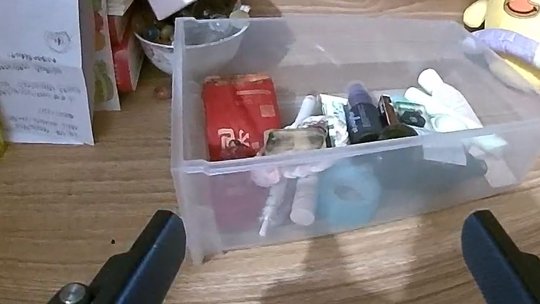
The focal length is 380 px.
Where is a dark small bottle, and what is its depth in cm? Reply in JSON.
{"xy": [363, 121], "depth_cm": 27.8}
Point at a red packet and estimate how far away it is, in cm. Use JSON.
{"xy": [239, 106], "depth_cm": 27.7}
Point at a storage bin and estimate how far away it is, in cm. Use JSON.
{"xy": [391, 179], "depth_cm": 20.5}
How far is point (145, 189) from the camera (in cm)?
23.4
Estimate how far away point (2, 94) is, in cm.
21.8
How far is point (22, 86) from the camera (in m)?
0.220
